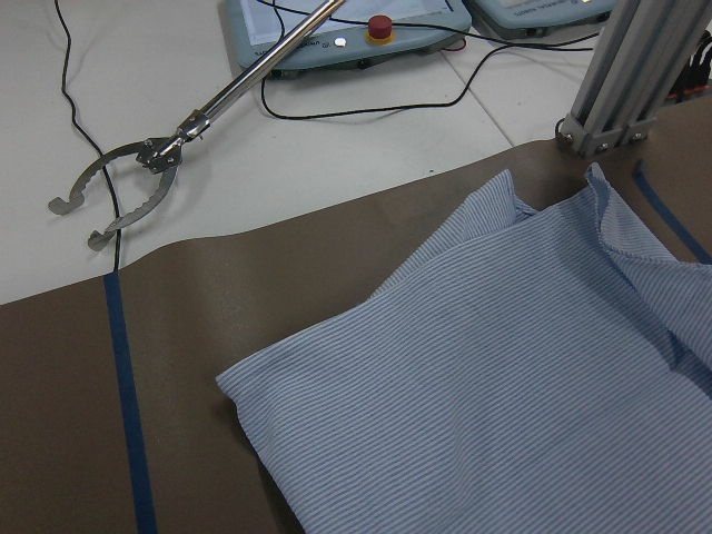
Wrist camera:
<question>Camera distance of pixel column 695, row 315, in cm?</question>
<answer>~31 cm</answer>
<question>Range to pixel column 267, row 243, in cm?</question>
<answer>~38 cm</answer>
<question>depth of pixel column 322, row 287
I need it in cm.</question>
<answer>~36 cm</answer>
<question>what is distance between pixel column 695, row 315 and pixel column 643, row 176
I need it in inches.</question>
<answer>~5 in</answer>
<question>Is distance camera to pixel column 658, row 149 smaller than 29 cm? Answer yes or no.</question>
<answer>no</answer>
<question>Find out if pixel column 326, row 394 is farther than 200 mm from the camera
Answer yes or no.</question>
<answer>yes</answer>
